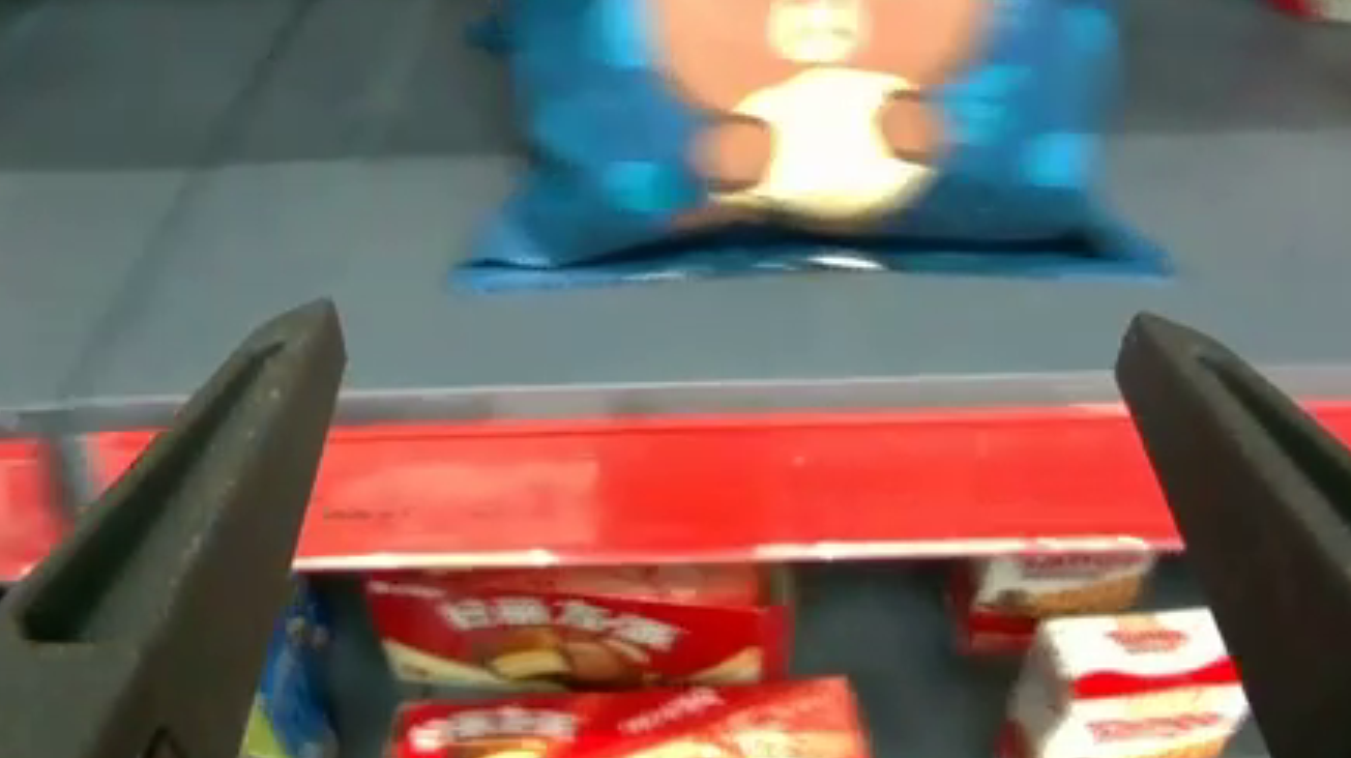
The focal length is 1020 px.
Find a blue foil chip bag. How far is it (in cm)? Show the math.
Pixel: (812, 10)
Opposite edges: (505, 49), (1117, 35)
Size in pixels = √((1117 - 505)² + (49 - 35)²) = 612 px
Real size ≈ 18.5 cm
Distance = focal length × real size / size in pixels = 1020 × 18.5 / 612 = 30.8 cm
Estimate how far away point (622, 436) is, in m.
0.279
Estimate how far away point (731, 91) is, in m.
0.287
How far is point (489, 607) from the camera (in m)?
0.607
